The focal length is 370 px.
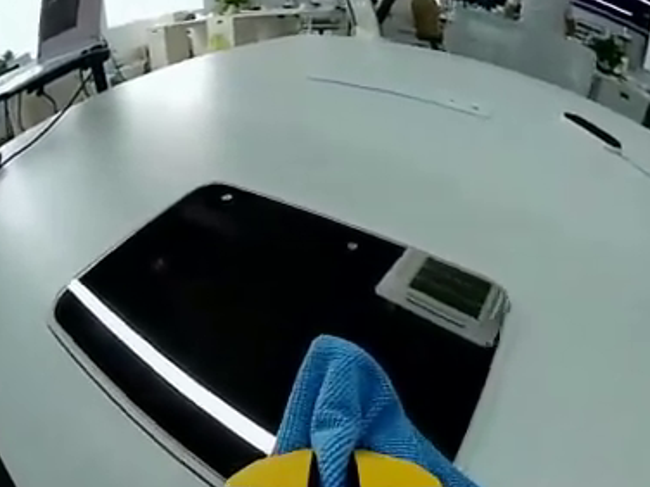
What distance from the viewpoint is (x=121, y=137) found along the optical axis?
1.286 feet

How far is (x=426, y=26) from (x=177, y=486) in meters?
2.39

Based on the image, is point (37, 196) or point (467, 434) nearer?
point (467, 434)

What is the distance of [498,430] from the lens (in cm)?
12.8

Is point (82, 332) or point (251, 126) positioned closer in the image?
point (82, 332)

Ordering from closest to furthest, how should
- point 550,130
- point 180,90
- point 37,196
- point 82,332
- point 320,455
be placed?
point 320,455 < point 82,332 < point 37,196 < point 550,130 < point 180,90

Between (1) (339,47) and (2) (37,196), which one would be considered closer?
(2) (37,196)

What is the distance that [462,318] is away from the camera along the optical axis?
0.17 meters

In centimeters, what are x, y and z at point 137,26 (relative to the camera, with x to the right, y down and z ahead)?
(-239.2, -297.0, 373.6)

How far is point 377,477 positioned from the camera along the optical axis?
8.2 centimetres

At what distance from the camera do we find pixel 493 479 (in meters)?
0.11

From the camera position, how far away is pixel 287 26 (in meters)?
3.83

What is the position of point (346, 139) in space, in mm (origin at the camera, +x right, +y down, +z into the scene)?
(22, -104, 352)

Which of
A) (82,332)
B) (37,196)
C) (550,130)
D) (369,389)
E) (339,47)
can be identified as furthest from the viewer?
(339,47)

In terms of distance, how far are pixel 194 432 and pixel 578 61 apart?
50.65 inches

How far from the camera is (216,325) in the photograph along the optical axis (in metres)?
0.17

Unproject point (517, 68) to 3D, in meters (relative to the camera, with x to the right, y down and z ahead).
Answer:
(0.592, -0.560, 0.923)

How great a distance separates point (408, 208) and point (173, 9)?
5.37 m

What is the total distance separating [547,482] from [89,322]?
0.24 metres

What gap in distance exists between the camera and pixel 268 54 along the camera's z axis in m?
0.79

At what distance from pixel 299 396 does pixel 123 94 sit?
0.71m

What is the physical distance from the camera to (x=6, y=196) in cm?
30.6

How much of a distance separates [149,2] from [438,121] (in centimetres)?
514.0
